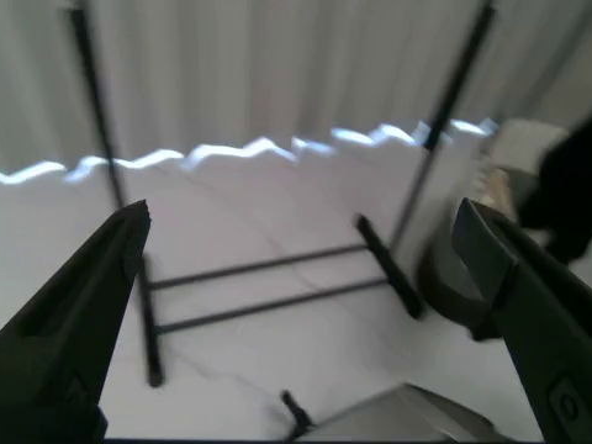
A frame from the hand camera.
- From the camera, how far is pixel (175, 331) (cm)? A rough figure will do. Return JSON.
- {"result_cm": 101}
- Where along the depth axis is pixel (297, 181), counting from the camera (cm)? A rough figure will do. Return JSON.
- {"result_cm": 153}
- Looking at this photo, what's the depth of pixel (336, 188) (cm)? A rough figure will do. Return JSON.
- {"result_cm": 153}
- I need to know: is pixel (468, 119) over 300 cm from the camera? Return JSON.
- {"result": false}
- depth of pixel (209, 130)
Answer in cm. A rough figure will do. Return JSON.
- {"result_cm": 147}
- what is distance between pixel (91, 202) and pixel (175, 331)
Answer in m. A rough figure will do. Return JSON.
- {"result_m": 0.57}
